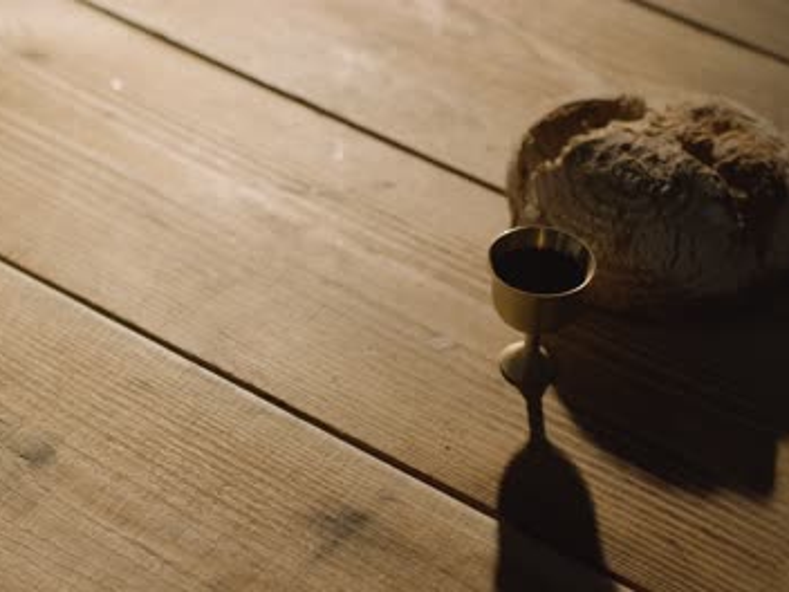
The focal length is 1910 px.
Measured from the camera, the chalice cup bowl at (536, 292) is 1.2 meters away.
Measured in 3D, the distance from the chalice cup bowl at (536, 292) to the loaf of bread at (666, 198) is 0.1 meters.
The loaf of bread at (666, 198) appears at a camera distance of 1.2 meters.
In camera coordinates, the spot at (671, 137) has a depth of 1.2 meters.
From the spot at (48, 140) to the spot at (149, 458) it is 0.3 meters.
